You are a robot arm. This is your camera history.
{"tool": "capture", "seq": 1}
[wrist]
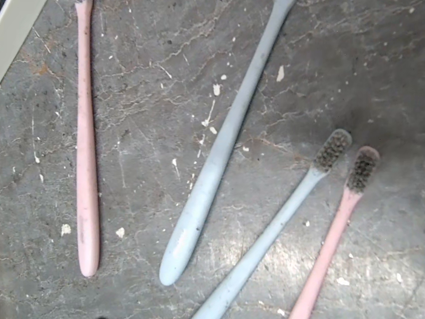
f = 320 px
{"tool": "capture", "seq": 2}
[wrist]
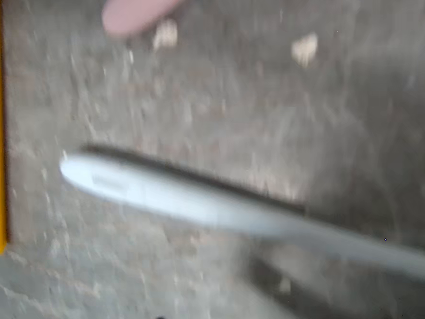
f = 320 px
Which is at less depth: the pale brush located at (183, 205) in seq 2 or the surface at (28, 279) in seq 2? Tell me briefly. Should be the pale brush located at (183, 205) in seq 2.
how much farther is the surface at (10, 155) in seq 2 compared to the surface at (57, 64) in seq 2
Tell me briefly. 3.6 cm, approximately.
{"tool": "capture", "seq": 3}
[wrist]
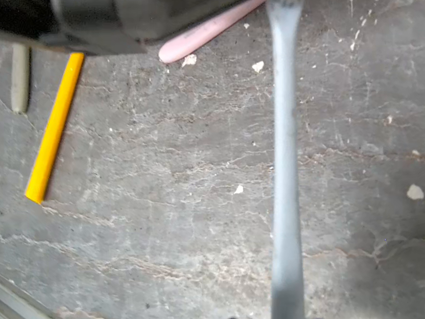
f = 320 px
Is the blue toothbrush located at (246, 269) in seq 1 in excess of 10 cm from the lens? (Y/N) Y.
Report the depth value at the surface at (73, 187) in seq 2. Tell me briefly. Around 16.3 cm.
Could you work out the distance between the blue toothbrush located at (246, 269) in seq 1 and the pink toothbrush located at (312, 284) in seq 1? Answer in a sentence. It's about 3.6 cm.
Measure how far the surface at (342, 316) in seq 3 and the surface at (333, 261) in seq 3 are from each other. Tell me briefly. Close to 2.6 cm.
